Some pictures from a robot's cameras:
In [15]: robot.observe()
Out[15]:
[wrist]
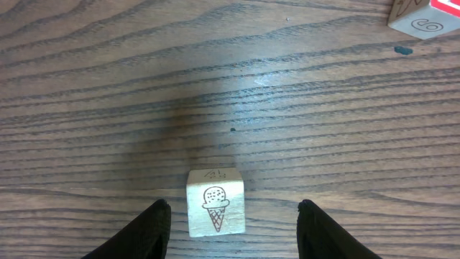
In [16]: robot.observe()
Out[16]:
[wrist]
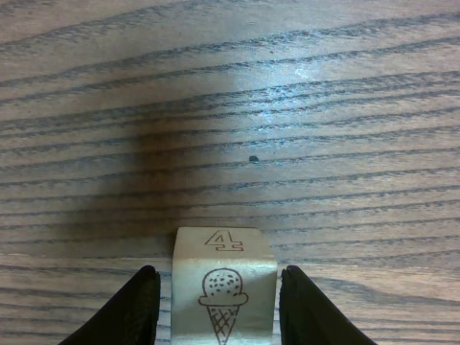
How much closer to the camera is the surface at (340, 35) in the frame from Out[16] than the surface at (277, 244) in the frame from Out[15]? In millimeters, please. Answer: 49 mm.
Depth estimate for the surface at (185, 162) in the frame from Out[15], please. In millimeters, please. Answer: Approximately 149 mm.
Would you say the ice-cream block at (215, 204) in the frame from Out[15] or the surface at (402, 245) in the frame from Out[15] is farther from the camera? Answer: The surface at (402, 245) in the frame from Out[15].
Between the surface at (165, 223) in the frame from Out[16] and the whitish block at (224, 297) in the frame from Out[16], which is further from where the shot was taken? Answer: The surface at (165, 223) in the frame from Out[16].
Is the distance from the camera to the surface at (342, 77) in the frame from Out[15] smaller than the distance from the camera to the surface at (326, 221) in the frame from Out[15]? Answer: Nope.
